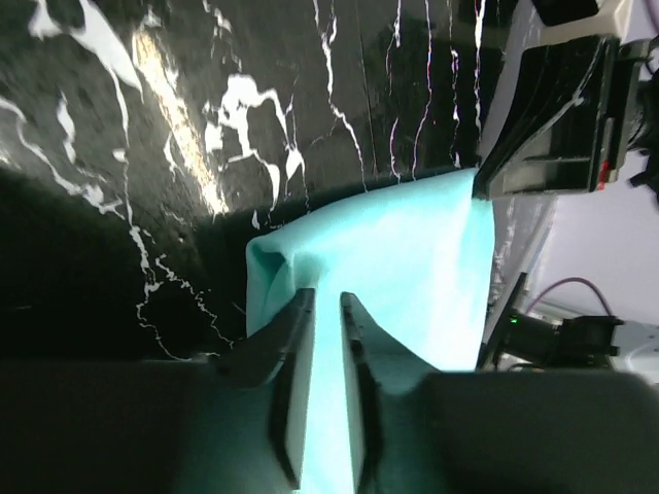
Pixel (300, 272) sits 134 mm from the camera.
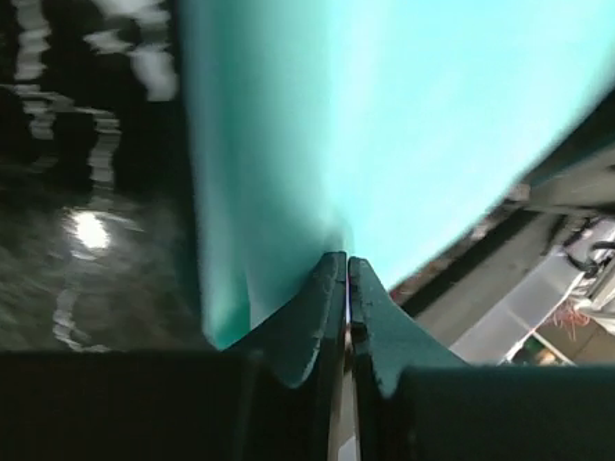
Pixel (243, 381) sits 36 mm from the camera.
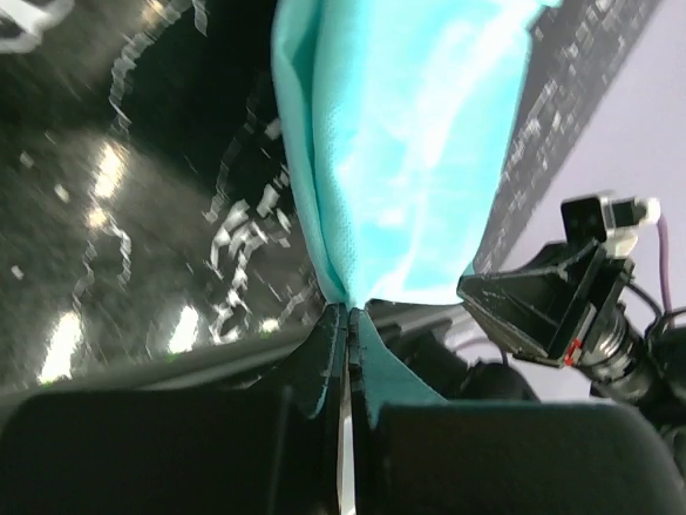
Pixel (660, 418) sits 350 mm from the camera.
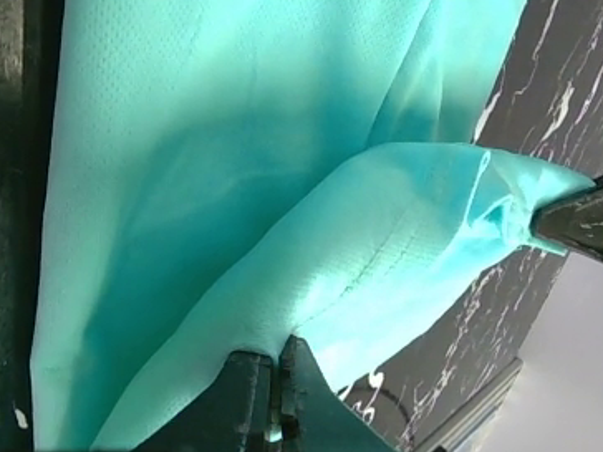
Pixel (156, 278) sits 180 mm from the camera.
